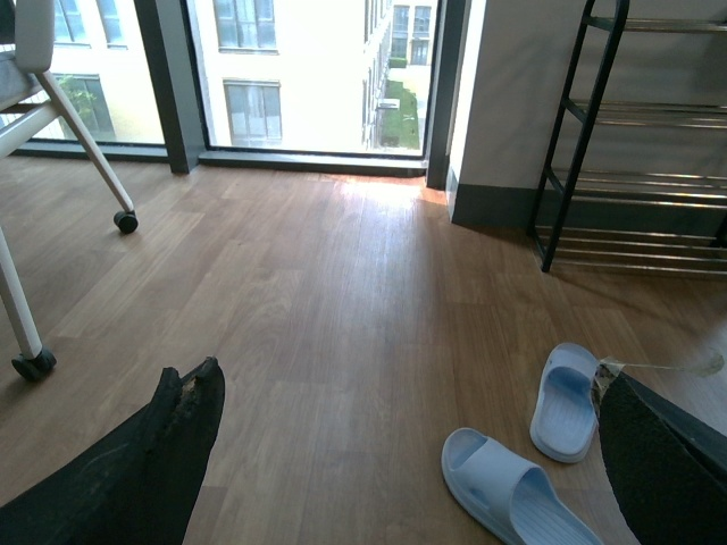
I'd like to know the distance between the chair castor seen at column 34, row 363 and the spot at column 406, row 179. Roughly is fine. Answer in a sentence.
The actual distance between the chair castor seen at column 34, row 363 and the spot at column 406, row 179 is close to 115 cm.
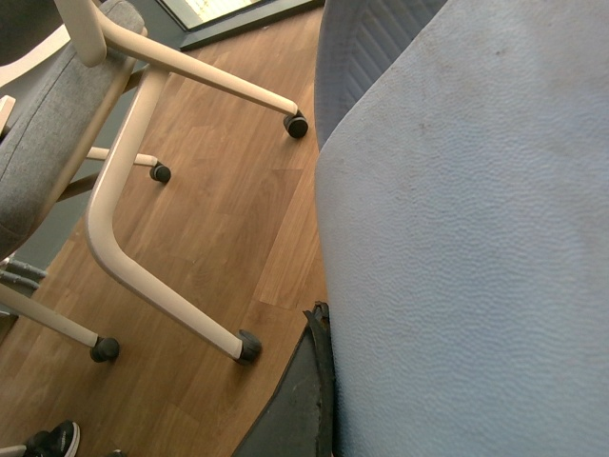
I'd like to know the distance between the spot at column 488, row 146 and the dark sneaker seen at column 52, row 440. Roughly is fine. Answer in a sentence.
The actual distance between the spot at column 488, row 146 and the dark sneaker seen at column 52, row 440 is close to 112 cm.
